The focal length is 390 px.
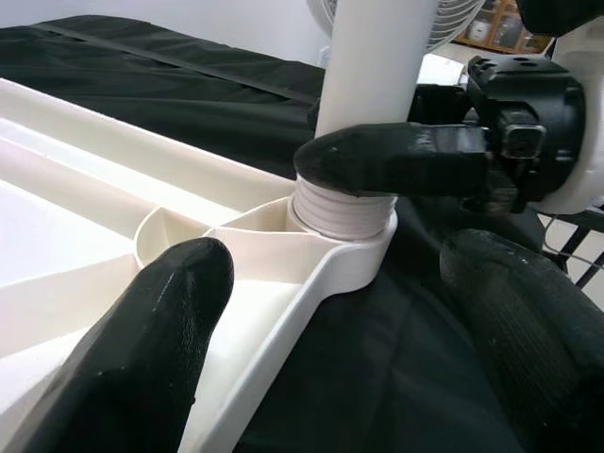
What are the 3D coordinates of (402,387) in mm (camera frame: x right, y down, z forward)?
(42, 70, 160)

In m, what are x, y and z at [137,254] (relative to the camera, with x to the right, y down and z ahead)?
(-0.070, 0.013, 0.157)

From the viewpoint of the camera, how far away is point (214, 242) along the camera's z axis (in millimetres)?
95

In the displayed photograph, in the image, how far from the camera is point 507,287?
0.072 meters

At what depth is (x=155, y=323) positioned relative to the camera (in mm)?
62

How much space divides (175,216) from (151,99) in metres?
0.179

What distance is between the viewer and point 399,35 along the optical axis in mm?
139

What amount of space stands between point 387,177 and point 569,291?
0.090m

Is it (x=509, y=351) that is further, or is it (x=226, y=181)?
(x=226, y=181)

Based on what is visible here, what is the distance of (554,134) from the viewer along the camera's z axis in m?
0.132

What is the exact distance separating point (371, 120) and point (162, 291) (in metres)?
0.116

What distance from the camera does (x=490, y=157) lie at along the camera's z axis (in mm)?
137

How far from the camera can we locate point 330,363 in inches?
6.39

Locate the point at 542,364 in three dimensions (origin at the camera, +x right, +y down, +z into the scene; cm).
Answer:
(3.9, 2.3, 6.1)

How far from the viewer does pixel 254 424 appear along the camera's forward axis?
13.8 centimetres

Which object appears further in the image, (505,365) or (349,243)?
(349,243)

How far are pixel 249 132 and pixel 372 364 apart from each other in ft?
0.642

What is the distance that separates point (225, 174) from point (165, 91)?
15.5 centimetres

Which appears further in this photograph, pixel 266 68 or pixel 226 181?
pixel 266 68

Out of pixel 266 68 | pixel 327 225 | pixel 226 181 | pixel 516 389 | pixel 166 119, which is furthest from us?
pixel 266 68

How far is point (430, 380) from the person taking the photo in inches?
6.47

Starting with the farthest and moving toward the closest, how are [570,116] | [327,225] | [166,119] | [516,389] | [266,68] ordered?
[266,68]
[166,119]
[327,225]
[570,116]
[516,389]

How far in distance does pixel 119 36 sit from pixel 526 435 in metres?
0.493
